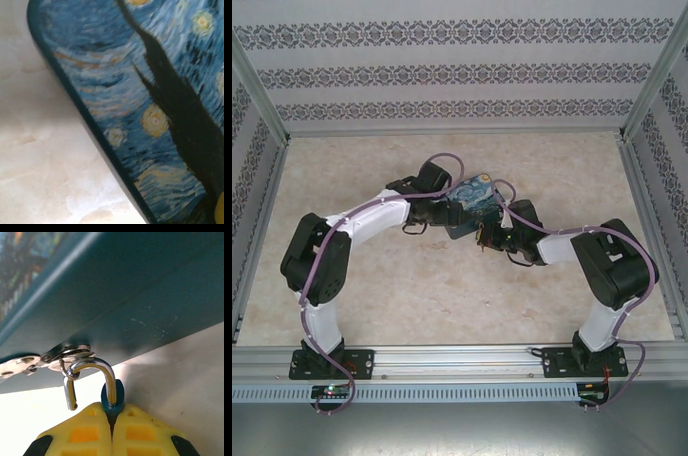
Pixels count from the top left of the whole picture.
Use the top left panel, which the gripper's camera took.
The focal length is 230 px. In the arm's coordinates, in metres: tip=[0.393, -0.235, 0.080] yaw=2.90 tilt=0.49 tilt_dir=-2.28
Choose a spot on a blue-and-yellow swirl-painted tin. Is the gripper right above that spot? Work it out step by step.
Blue-and-yellow swirl-painted tin: pixel (180, 92)
Going straight down, the gripper lands at: (79, 166)
Gap right in the image ≈ 0.026 m
Gap up in the image ≈ 0.045 m
Image right, in the arm's axes = (cos(yaw), sin(yaw)) = (cos(2.90), sin(2.90)) = (-0.971, 0.239)
Image up, in the arm's axes = (-sin(yaw), cos(yaw)) = (-0.239, -0.971)
Move = gap right * image right + gap up * image up = 0.026 * (-0.971, 0.239) + 0.045 * (-0.239, -0.971) = (-0.036, -0.037) m
Goal = tip + move = (0.393, -0.235) + (-0.036, -0.037) = (0.357, -0.272) m
Distance to move = sqrt((-0.036)^2 + (-0.037)^2) = 0.052 m
Lined up (within 0.02 m)? 0.052 >= 0.02, so no
